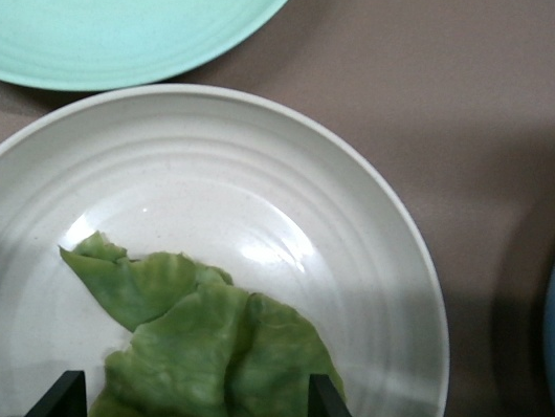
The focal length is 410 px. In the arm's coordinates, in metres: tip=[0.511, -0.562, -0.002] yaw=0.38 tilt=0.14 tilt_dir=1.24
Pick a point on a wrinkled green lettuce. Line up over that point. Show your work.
Wrinkled green lettuce: at (200, 408)
Where the gripper would land: (197, 395)
Gap right in the image ≈ 0.001 m
Gap up in the image ≈ 0.004 m
Image right, in the arm's axes = (cos(yaw), sin(yaw)) = (cos(0.38), sin(0.38)) = (0.929, 0.371)
Image up, in the arm's axes = (-sin(yaw), cos(yaw)) = (-0.371, 0.929)
Move = gap right · image right + gap up · image up = 0.001 · (0.929, 0.371) + 0.004 · (-0.371, 0.929) = (-0.001, 0.004) m
New position = tip + move = (0.511, -0.562) + (-0.001, 0.004) = (0.510, -0.558) m
Length of the move = √((-0.001)² + 0.004²) = 0.004 m
Lined up to begin with (within 0.02 m)? 0.004 < 0.02, so yes
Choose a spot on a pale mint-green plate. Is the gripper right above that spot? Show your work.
Pale mint-green plate: at (53, 38)
Where the gripper would land: (197, 395)
Gap right in the image ≈ -0.054 m
Gap up in the image ≈ 0.142 m
Image right, in the arm's axes = (cos(yaw), sin(yaw)) = (cos(0.38), sin(0.38)) = (0.929, 0.371)
Image up, in the arm's axes = (-sin(yaw), cos(yaw)) = (-0.371, 0.929)
Move = gap right · image right + gap up · image up = -0.054 · (0.929, 0.371) + 0.142 · (-0.371, 0.929) = (-0.103, 0.112) m
New position = tip + move = (0.511, -0.562) + (-0.103, 0.112) = (0.408, -0.450) m
Length of the move = √((-0.103)² + 0.112²) = 0.152 m
Lined up (within 0.02 m)? 0.152 ≥ 0.02, so no
